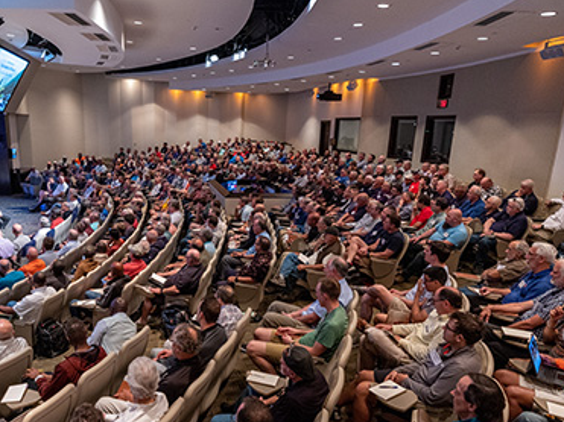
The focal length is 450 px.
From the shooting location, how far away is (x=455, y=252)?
630 centimetres

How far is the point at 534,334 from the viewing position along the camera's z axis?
3.73 metres

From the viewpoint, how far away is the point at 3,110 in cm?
1549

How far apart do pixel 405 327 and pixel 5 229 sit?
1026cm

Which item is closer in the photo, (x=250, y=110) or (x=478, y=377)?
(x=478, y=377)

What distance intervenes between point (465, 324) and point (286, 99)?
25875mm

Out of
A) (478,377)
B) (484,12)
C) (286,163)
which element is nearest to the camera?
(478,377)

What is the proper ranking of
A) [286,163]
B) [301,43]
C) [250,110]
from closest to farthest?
[301,43]
[286,163]
[250,110]

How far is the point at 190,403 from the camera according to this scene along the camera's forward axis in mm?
2770

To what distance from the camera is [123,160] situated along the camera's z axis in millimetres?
18511

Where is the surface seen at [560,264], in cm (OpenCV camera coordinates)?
(229, 47, 400)

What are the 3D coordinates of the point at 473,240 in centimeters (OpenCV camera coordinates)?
(291, 49, 729)

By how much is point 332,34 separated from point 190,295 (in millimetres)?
8123

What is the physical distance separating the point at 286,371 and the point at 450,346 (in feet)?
3.61

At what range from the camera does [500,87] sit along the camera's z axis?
39.0ft

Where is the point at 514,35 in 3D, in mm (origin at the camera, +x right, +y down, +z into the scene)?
(4150, -3141, 8964)

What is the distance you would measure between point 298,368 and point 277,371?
121 centimetres

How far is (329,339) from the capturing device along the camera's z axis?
3577 millimetres

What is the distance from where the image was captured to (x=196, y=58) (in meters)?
17.8

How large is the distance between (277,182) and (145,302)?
9744mm

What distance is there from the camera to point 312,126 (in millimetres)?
24179
